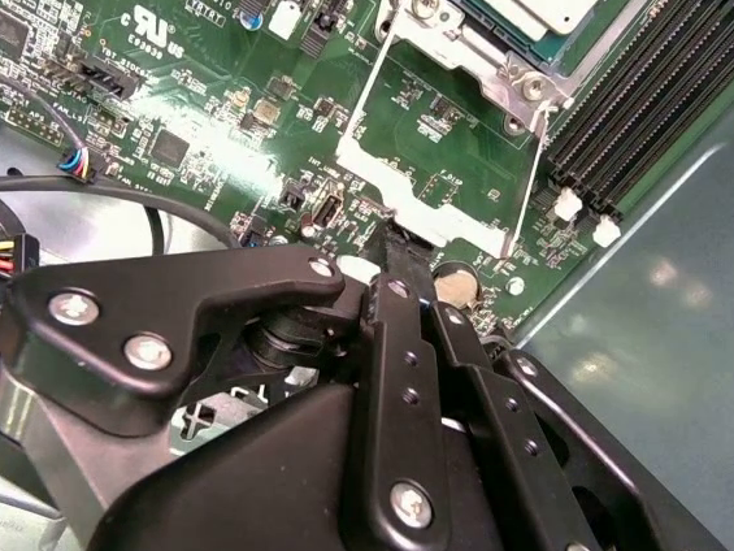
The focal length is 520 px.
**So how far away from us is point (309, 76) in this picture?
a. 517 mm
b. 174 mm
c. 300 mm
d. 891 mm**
b

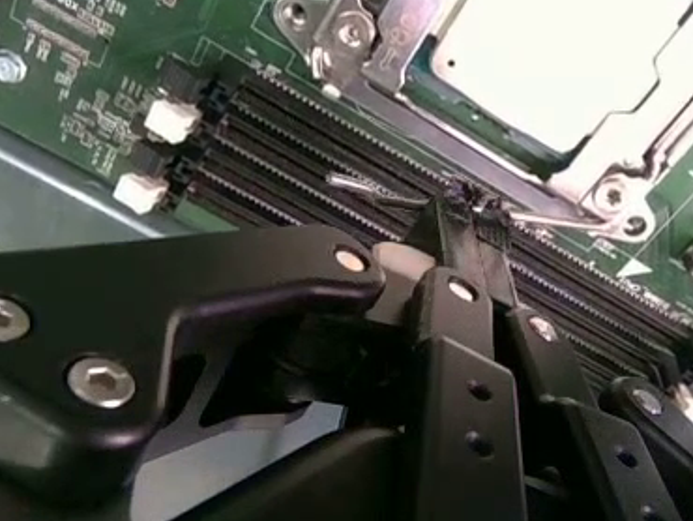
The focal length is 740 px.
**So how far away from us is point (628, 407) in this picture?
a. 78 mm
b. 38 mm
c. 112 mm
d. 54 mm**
c

